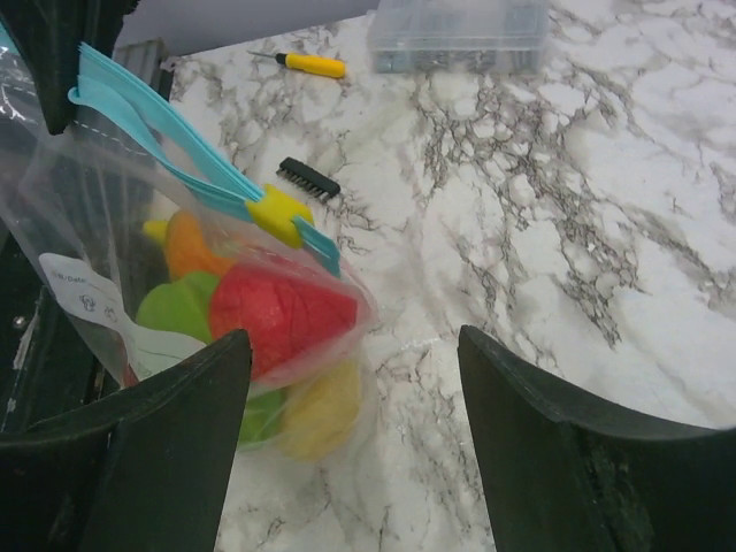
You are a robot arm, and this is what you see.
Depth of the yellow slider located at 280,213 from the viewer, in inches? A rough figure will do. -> Around 4 inches.
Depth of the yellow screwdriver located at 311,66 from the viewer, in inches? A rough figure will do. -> Around 22 inches.
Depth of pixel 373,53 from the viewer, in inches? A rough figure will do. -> Around 21 inches.
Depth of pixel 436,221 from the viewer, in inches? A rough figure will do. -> Around 16 inches.
